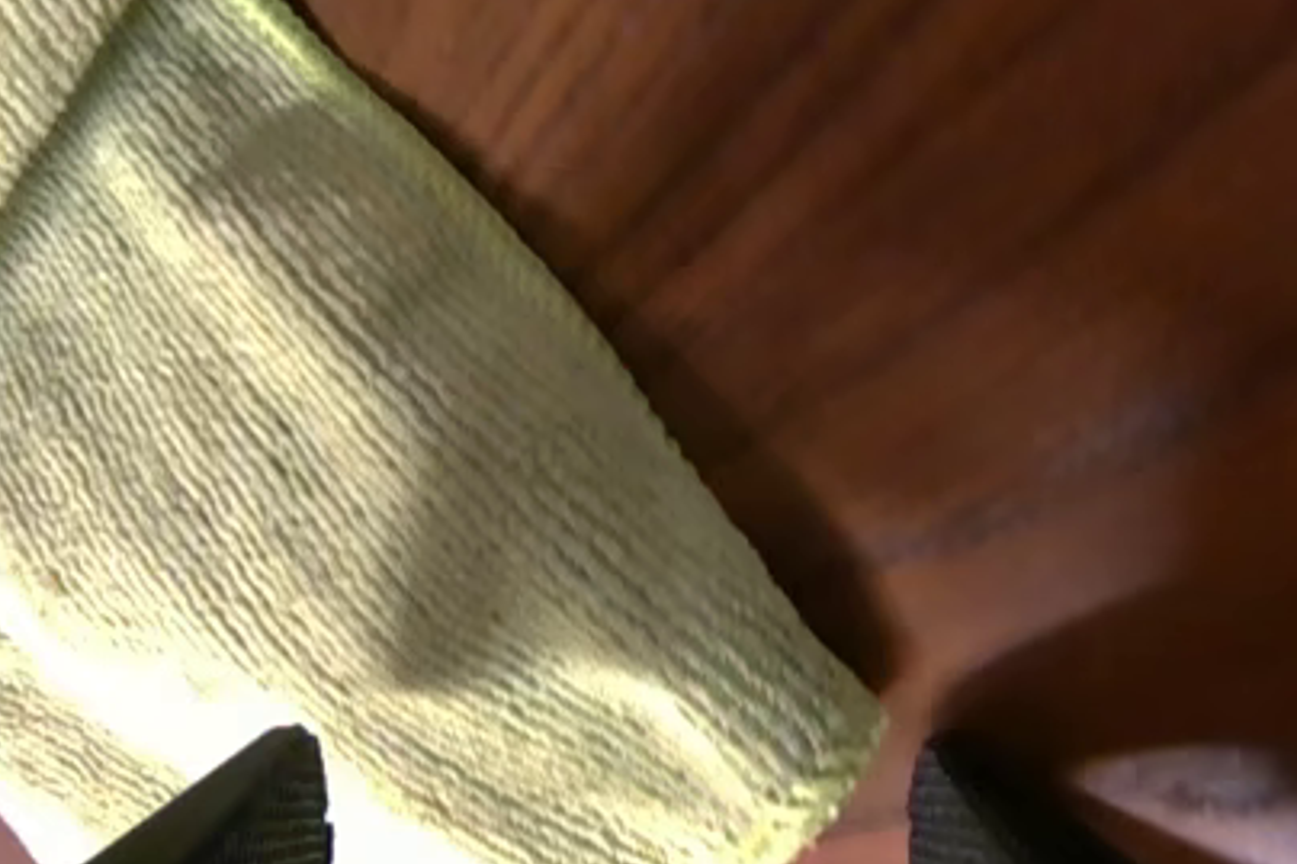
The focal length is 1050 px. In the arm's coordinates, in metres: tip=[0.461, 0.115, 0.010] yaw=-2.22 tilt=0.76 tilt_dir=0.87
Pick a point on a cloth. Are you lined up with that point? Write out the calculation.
Cloth: at (248, 480)
Spot straight below the gripper: (684, 757)
Error right in the picture ≈ -0.056 m
Error up in the picture ≈ 0.015 m
Picture right, in the arm's axes = (cos(yaw), sin(yaw)) = (cos(-2.22), sin(-2.22)) = (-0.605, -0.797)
Picture up, in the arm's axes = (-sin(yaw), cos(yaw)) = (0.797, -0.605)
Move = error right × picture right + error up × picture up = -0.056 × (-0.605, -0.797) + 0.015 × (0.797, -0.605) = (0.046, 0.036) m
New position = tip + move = (0.461, 0.115) + (0.046, 0.036) = (0.507, 0.151) m
Distance to move = √(0.046² + 0.036²) = 0.058 m
Lined up (within 0.02 m)? 0.058 ≥ 0.02, so no
